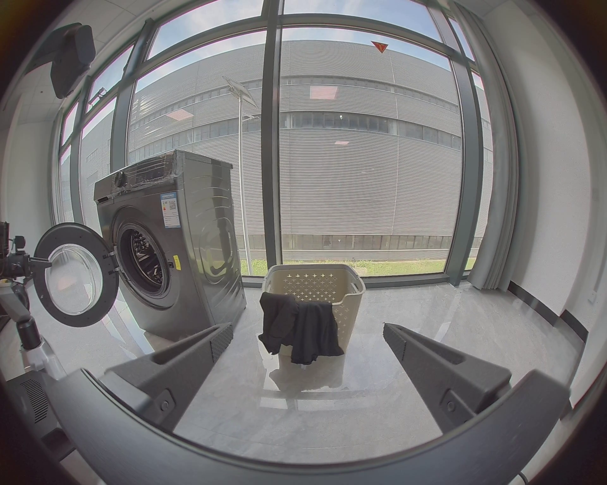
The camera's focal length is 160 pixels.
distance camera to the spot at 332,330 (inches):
21.3
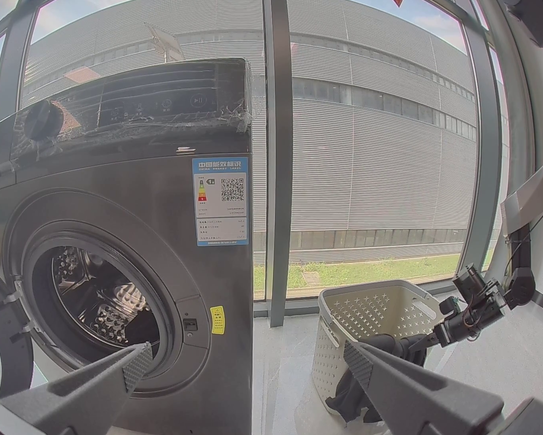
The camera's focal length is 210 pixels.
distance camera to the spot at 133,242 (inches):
9.4
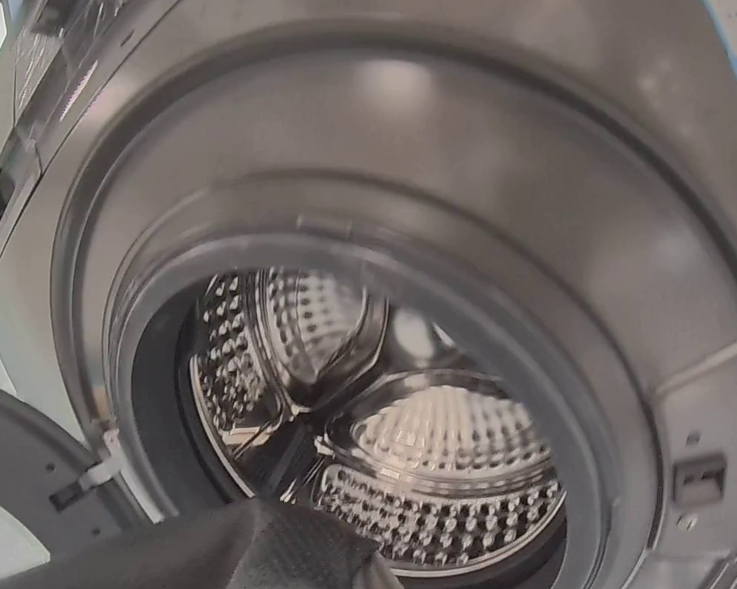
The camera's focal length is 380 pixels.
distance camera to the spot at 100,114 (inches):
6.3
